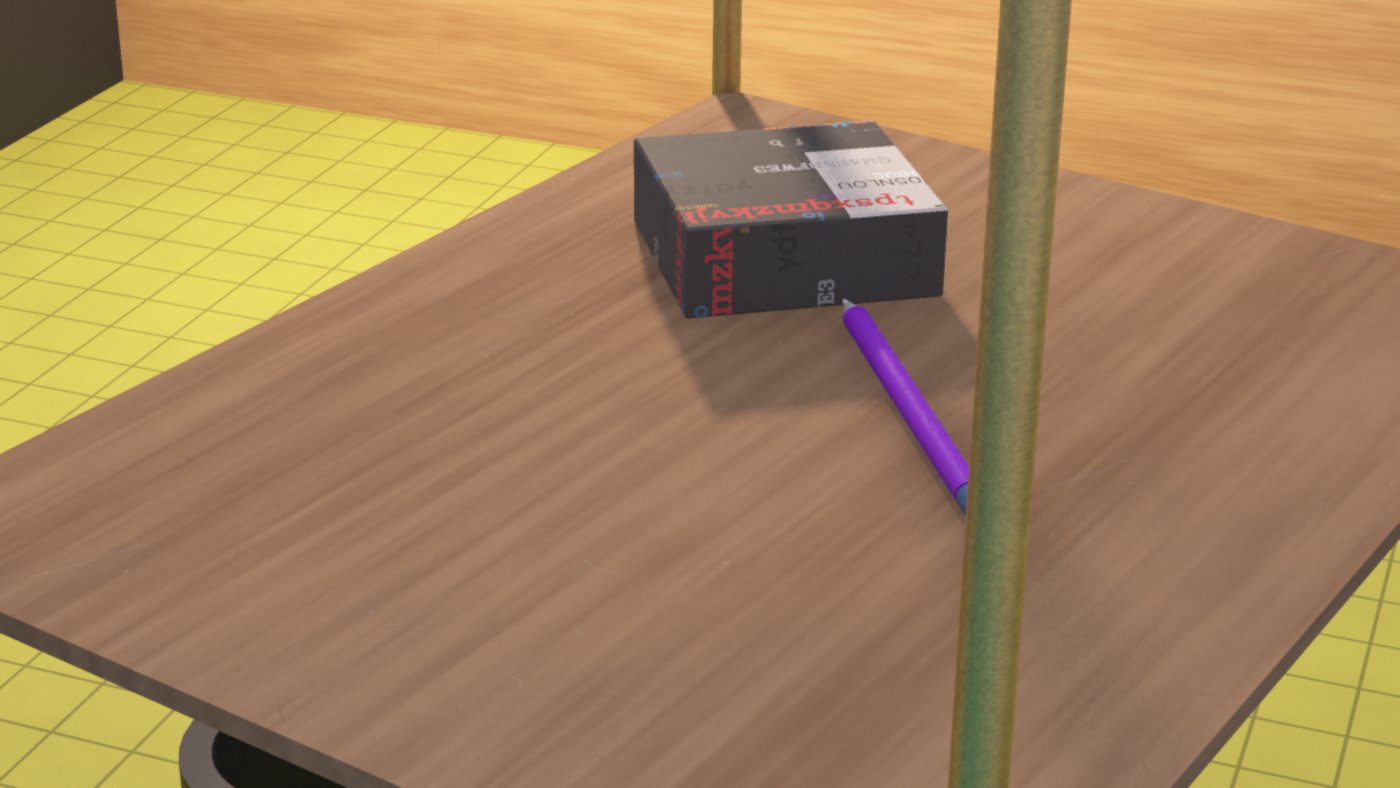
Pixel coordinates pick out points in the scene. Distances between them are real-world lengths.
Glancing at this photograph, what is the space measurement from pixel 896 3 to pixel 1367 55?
0.274 meters

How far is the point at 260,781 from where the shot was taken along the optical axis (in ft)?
3.147

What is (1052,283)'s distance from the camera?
736 millimetres

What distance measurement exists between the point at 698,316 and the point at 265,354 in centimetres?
12.2

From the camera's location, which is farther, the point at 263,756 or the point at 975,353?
the point at 263,756

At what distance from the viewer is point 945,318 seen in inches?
28.07

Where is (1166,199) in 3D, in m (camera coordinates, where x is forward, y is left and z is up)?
(0.795, -0.149, 0.062)

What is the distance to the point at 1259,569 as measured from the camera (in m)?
0.589

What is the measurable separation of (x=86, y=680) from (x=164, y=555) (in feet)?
1.564

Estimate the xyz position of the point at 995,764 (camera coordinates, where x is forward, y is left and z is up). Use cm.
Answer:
(41.2, -4.9, -6.1)

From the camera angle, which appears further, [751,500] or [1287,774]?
[1287,774]

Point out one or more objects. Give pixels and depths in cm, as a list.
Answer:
- pen (909,402): 65.0 cm

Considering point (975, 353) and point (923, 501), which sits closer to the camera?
point (923, 501)

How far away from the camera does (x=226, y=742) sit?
93.4cm

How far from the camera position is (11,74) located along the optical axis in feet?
5.180

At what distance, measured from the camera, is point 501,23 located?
1580 mm

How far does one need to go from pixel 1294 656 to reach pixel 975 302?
0.623 feet

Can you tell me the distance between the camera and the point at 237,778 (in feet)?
3.107
